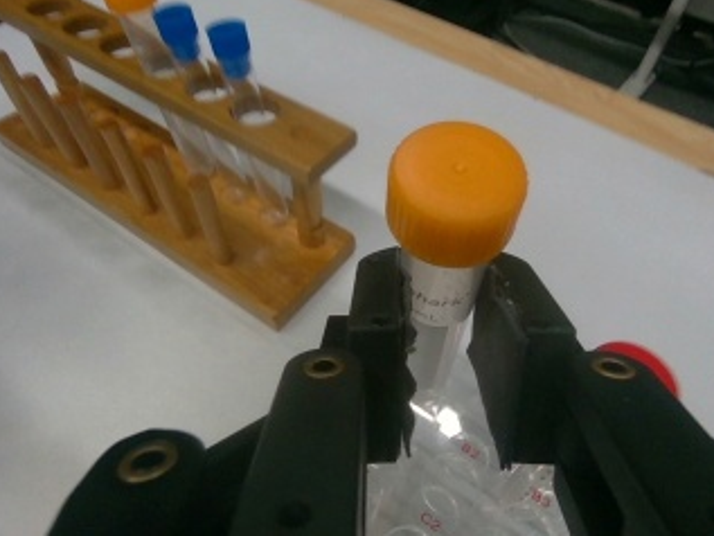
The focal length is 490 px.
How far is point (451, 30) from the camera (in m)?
0.503
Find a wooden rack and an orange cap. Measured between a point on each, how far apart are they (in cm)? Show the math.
Wooden rack: at (84, 138), depth ~ 25.2 cm
Orange cap: at (456, 170), depth ~ 5.9 cm
Difference in the image plane ~ 17.5 cm
Depth difference = 25.2 - 5.9 = 19.3 cm
Total distance = sqrt(difference in the image plane**2 + depth difference**2) = sqrt(17.5**2 + 19.3**2) = 26.1 cm
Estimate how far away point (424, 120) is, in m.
0.370
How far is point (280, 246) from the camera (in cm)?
26.6
